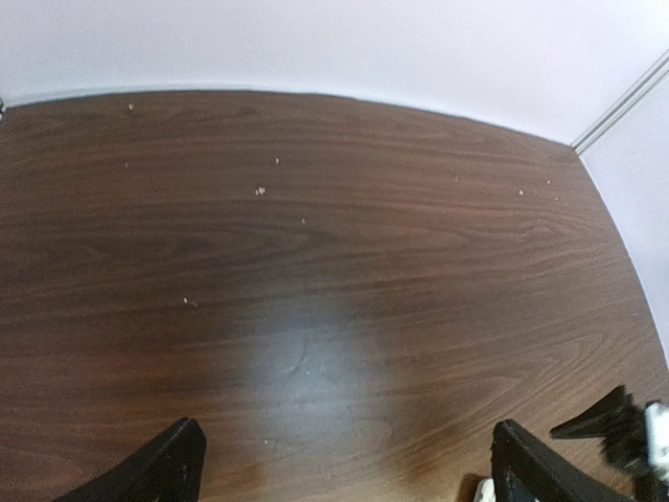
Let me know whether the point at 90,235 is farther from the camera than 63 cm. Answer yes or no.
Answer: No.
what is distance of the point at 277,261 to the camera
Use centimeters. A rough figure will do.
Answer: 33
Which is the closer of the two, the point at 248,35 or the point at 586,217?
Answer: point at 248,35
